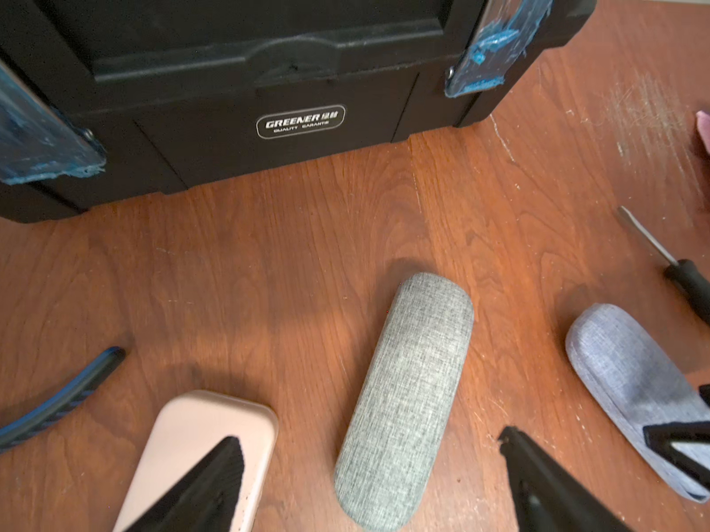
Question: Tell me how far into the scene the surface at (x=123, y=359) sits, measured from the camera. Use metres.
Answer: Around 0.209 metres.

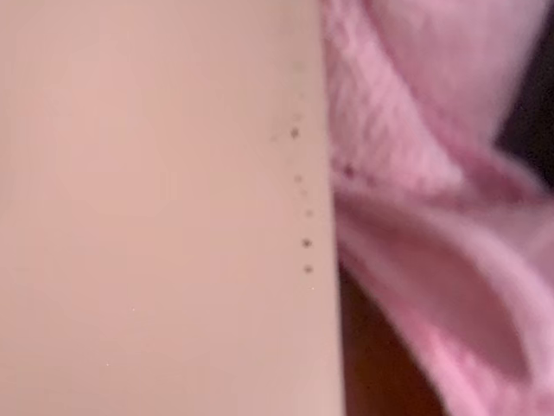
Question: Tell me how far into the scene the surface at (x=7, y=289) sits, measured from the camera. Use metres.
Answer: Around 0.070 metres.

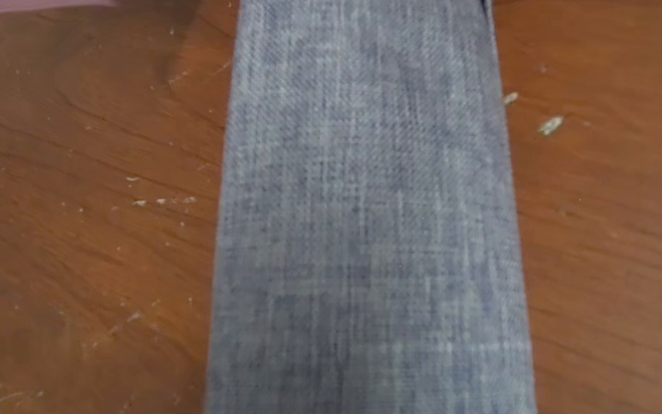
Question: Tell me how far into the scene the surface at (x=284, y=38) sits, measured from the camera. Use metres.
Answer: Around 0.109 metres.

